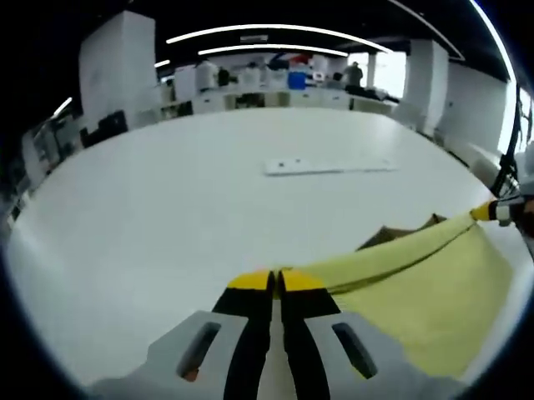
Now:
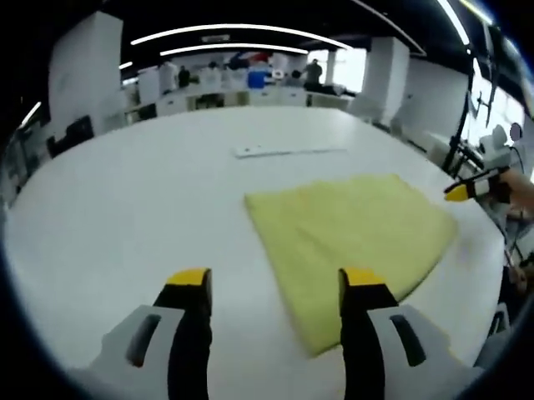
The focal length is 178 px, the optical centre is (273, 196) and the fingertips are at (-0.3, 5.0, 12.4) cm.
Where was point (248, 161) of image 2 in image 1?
[281, 181]
